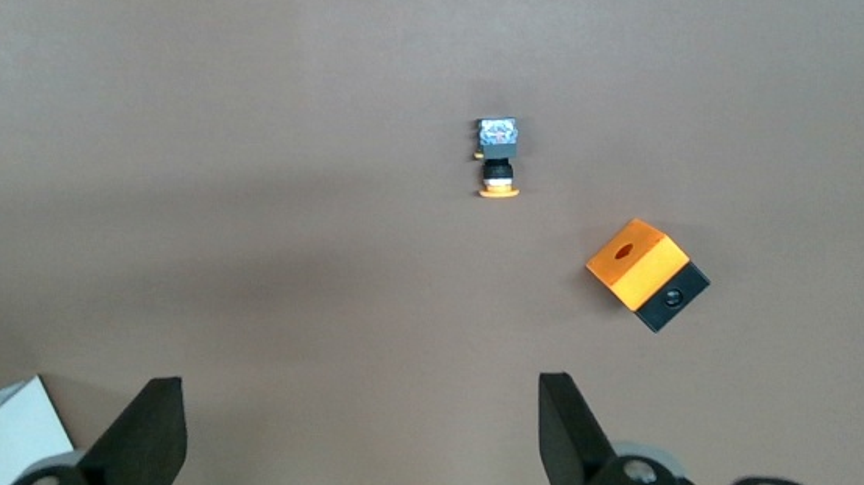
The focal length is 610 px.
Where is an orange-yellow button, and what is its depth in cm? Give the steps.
Position in the image: (641, 258)
Endpoints: (609, 288), (665, 236)
Size in pixels = sqrt((665 - 609)^2 + (288 - 236)^2) = 76 px
True size: about 6.9 cm
Distance from the camera = focal length * true size / size in pixels = 610 * 6.9 / 76 = 55.4 cm
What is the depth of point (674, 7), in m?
0.587
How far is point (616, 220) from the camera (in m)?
0.617
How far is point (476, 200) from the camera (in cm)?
61.2
